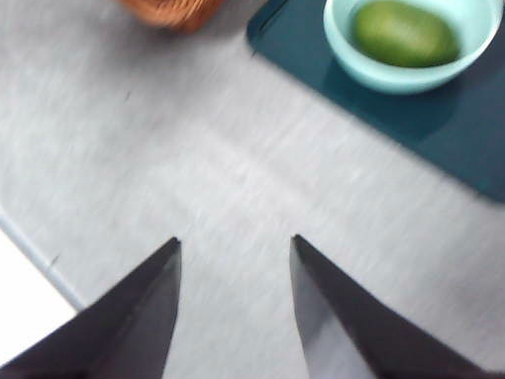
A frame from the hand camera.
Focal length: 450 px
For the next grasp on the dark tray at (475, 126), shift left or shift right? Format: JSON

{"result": "right"}

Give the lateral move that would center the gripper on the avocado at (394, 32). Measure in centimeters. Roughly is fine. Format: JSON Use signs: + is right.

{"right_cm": 12}

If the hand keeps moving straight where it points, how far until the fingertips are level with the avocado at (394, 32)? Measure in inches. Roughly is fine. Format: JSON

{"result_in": 9}

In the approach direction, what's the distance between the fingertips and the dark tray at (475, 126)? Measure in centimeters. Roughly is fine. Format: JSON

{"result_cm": 22}

